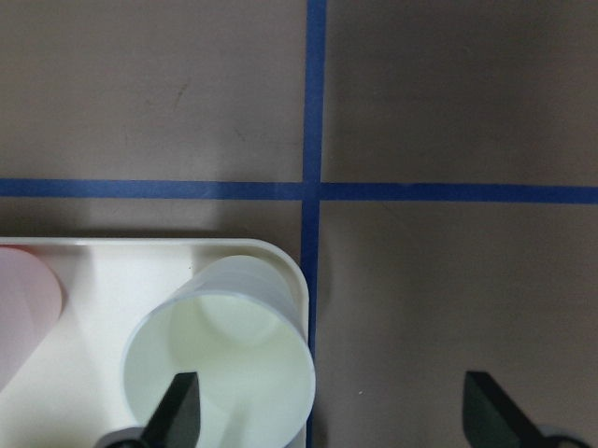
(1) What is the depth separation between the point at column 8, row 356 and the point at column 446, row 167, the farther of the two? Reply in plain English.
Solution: About 49 mm.
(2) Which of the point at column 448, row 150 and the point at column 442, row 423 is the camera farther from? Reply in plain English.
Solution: The point at column 442, row 423 lies farther out.
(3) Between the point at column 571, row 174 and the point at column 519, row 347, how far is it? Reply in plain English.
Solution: About 107 mm apart.
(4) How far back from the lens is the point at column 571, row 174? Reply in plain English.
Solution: I'd estimate 240 mm.
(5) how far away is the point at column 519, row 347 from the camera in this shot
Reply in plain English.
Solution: I'd estimate 264 mm.
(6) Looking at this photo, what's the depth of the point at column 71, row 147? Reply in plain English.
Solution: About 232 mm.
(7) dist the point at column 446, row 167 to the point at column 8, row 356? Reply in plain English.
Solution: My estimate is 232 mm.
